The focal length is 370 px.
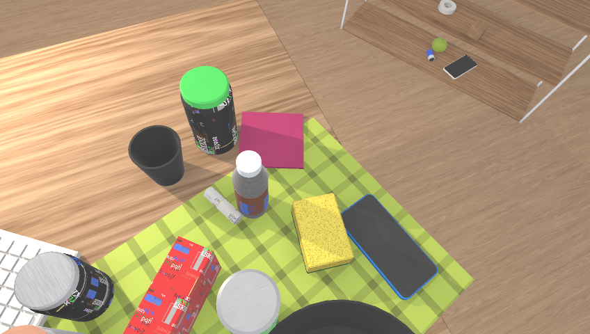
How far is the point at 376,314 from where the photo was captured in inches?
18.26

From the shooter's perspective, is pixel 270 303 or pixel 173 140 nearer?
pixel 270 303

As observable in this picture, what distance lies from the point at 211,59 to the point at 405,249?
46.8 centimetres

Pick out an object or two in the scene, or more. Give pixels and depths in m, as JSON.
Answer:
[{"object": "cup", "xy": [158, 153], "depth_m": 0.568}, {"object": "battery", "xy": [222, 205], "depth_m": 0.538}, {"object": "jar", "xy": [209, 109], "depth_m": 0.492}, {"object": "sponge", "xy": [321, 233], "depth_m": 0.507}]

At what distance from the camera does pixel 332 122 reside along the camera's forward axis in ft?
4.923

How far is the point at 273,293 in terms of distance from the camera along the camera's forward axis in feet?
1.270

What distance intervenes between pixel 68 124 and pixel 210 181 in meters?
0.255

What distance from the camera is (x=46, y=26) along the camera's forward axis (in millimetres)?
1640

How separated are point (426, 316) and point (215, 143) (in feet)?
1.253

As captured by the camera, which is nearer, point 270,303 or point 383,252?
point 270,303

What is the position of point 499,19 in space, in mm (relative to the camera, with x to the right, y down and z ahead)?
(823, -593, 1511)

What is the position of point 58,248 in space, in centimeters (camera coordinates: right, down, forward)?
(-31.6, 10.9, 50.0)

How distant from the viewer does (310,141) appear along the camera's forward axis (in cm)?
61.8

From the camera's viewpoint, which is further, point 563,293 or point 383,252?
point 563,293

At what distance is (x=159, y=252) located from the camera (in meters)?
0.519

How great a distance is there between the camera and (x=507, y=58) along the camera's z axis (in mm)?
1413

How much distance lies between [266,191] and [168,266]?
149 mm

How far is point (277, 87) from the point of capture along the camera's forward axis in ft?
2.188
